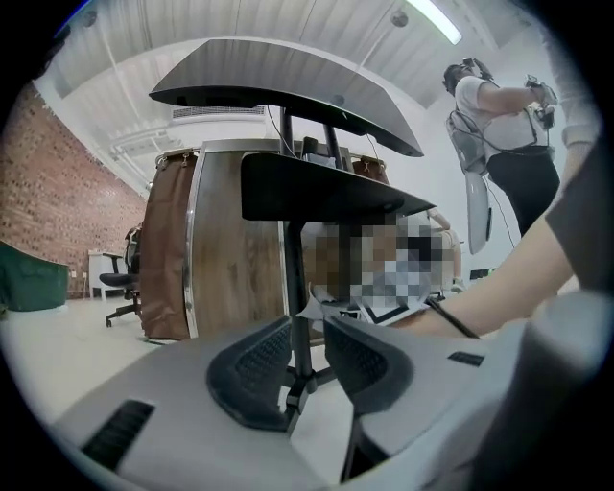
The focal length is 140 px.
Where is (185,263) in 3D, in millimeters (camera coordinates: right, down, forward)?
(-471, 82, 467)

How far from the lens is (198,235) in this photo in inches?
19.55

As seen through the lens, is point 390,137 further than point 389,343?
Yes

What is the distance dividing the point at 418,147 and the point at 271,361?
1108 mm

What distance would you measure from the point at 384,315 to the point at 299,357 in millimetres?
358

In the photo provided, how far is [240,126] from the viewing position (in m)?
1.931

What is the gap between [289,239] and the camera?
431 mm

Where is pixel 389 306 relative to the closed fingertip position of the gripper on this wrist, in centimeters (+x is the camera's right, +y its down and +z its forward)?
(9.2, 2.3, 4.1)

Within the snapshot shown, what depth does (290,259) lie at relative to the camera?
0.428 meters

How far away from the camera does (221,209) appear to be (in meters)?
0.549

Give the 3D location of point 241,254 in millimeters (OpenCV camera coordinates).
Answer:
(-251, 47, 530)

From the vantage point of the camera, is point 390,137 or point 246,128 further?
point 246,128

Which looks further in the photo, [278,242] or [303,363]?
[278,242]

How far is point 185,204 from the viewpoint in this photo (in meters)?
0.533

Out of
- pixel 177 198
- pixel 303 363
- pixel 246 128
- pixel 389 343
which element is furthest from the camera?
pixel 246 128

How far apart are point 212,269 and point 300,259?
1.144ft

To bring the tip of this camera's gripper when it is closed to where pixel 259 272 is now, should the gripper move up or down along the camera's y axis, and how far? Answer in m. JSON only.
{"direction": "down", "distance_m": 0.063}

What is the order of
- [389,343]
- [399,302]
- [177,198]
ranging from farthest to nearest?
1. [177,198]
2. [399,302]
3. [389,343]

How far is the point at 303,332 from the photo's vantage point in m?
0.391

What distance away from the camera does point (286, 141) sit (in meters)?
0.461

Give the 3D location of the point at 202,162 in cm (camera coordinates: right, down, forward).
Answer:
(-50.1, -39.0, 56.1)

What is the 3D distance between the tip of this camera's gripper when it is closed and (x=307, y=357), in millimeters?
399

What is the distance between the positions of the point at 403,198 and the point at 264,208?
0.325m

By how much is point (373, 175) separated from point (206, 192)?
878mm

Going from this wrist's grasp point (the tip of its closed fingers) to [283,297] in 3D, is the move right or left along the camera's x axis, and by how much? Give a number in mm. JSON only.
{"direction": "left", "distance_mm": 95}

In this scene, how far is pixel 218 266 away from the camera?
0.499 metres

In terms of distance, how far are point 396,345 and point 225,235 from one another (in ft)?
1.988
